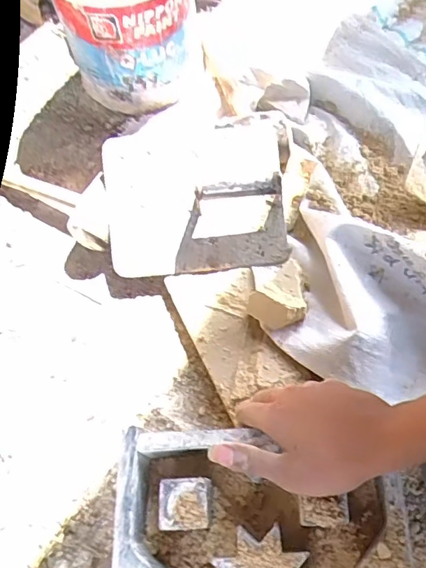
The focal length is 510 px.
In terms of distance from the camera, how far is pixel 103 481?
0.546 metres

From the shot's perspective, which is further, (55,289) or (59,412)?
(55,289)

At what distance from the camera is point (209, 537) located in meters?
0.412

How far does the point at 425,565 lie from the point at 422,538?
0.081ft

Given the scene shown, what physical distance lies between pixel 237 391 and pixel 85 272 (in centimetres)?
25.1

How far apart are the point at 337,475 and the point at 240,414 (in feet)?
0.339

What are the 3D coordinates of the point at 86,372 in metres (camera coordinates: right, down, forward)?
(-0.144, 0.104, 0.606)

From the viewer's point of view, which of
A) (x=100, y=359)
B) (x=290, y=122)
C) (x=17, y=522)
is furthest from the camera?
(x=290, y=122)

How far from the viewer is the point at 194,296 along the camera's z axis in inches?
23.75

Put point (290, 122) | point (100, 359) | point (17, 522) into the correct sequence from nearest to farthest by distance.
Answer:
1. point (17, 522)
2. point (100, 359)
3. point (290, 122)

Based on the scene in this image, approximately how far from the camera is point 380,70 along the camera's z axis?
28.61 inches

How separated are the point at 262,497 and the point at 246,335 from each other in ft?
0.627

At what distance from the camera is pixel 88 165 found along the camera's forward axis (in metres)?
0.732

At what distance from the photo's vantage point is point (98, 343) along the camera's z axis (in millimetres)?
620

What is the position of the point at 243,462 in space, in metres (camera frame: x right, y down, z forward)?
(0.023, 0.136, 0.382)

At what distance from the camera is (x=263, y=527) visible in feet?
1.373

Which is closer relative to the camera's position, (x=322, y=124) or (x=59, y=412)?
(x=59, y=412)

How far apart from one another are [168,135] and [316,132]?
0.672 feet

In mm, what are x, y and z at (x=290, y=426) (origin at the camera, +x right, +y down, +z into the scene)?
(60, 110, 385)

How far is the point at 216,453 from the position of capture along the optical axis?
0.400 meters

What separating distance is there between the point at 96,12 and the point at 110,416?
45.8cm

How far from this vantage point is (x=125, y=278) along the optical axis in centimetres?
63.8
